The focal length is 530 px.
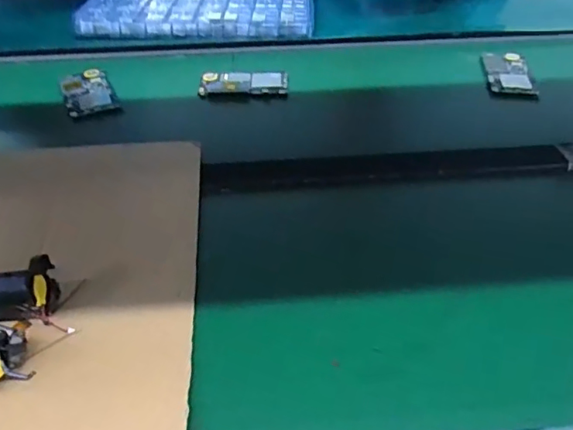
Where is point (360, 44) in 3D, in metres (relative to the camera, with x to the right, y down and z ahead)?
(0.122, -0.283, 0.883)

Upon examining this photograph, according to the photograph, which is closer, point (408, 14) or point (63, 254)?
point (63, 254)

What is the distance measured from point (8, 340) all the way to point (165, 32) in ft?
1.918

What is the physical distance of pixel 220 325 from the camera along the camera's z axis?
0.452m

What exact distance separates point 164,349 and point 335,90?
47.6cm

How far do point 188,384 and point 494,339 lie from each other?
0.251m

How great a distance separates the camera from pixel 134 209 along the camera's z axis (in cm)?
55.4

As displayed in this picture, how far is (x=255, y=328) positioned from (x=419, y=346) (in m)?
0.138

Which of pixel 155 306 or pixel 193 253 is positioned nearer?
pixel 155 306

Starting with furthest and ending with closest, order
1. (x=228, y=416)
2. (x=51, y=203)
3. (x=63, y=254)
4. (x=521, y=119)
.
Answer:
(x=521, y=119)
(x=51, y=203)
(x=63, y=254)
(x=228, y=416)

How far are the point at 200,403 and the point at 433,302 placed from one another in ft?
0.705

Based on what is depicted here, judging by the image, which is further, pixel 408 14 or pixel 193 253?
pixel 408 14

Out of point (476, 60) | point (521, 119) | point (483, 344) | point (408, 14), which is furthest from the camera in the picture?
point (408, 14)

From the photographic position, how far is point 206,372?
417 mm

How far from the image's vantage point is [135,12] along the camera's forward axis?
880 millimetres

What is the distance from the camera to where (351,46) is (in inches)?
34.64

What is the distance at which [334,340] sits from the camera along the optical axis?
447mm

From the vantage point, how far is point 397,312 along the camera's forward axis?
1.515 ft

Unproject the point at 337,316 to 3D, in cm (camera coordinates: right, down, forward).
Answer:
(4.5, 8.8, 46.2)

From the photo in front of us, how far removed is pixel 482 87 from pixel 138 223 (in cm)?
51.0

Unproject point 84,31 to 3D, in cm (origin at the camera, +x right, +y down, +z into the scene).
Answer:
(-31.5, -28.6, 83.0)

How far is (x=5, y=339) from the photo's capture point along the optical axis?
39.8 centimetres

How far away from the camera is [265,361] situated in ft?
1.415
